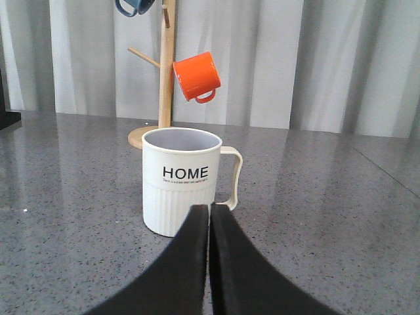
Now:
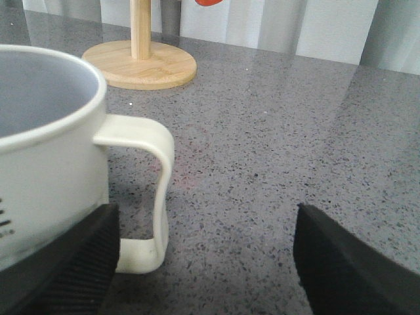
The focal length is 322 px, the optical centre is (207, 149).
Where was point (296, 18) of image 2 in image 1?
[246, 105]
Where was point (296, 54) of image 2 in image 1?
[250, 126]
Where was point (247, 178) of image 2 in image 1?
[251, 184]
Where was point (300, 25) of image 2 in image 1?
[250, 109]
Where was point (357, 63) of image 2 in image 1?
[287, 128]
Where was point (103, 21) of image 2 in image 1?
[118, 116]
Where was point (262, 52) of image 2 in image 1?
[229, 126]
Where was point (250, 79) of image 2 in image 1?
[230, 141]
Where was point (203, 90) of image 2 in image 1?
hidden
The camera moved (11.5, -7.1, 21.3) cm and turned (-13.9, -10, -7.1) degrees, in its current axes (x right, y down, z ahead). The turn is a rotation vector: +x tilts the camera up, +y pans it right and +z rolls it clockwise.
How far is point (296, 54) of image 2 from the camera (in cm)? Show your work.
Same point in image 1: (250, 126)
Lens distortion: small
With the camera's turn undone = (250, 126) rotated by (13.9, 10, 7.1) degrees = (321, 52)
Shift in x = 321 − 296 = 25 px
Pixels from centre = 321 − 207 = 114 px
Depth = (focal length × move right − pixels from centre × move ahead) ÷ shift = (322 × 11.5 − 114 × 21.3) ÷ 25 = (3703 − 2428.2) ÷ 25 = 1274.8 ÷ 25 = 51.0 cm
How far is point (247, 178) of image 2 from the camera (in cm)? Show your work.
Same point in image 1: (251, 184)
Lens distortion: small
With the camera's turn undone = (251, 184) rotated by (13.9, 10, 7.1) degrees = (310, 114)
Shift in y = 114 − 178 = -64 px
Pixels from centre = 114 − 149 = -35 px
Depth = (focal length × move down − pixels from centre × move ahead) ÷ shift = (322 × (-7.1) − (-35) × 21.3) ÷ (-64) = (-2286.2 − (-745.5)) ÷ (-64) = -1540.7 ÷ (-64) = 24.1 cm
